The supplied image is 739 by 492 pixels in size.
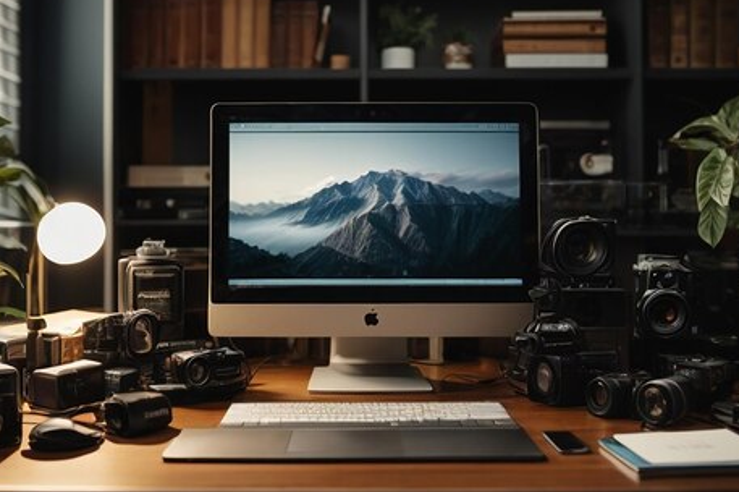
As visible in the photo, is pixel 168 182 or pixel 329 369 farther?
pixel 168 182

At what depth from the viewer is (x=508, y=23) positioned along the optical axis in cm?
244

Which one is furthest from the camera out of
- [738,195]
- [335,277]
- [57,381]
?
[738,195]

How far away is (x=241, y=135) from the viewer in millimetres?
1393

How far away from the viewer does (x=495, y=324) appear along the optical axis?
1.38 m

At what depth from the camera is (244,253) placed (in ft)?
4.52

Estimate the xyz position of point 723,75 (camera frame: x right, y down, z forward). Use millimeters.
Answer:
(1206, -581, 2419)

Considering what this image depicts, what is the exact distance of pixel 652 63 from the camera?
98.1 inches

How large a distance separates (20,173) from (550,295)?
3.85 ft

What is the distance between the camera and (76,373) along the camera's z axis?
1.19 meters

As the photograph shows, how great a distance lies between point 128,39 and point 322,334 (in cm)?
164

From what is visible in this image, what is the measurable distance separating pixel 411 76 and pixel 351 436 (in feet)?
5.48

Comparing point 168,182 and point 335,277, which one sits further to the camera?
point 168,182

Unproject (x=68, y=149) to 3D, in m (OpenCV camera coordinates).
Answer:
(-1.14, -0.37, 2.69)

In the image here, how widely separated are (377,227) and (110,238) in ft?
4.49

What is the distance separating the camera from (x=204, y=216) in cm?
243

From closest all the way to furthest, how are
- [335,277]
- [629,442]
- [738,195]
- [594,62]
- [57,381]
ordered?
[629,442] < [57,381] < [335,277] < [738,195] < [594,62]

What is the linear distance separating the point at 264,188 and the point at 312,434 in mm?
555

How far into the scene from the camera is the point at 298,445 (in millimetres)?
962

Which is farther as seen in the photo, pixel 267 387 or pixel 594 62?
pixel 594 62

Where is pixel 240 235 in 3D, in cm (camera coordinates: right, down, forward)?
(-25, -2, 138)

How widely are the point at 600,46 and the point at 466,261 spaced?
4.67 ft

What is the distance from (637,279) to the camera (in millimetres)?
1399
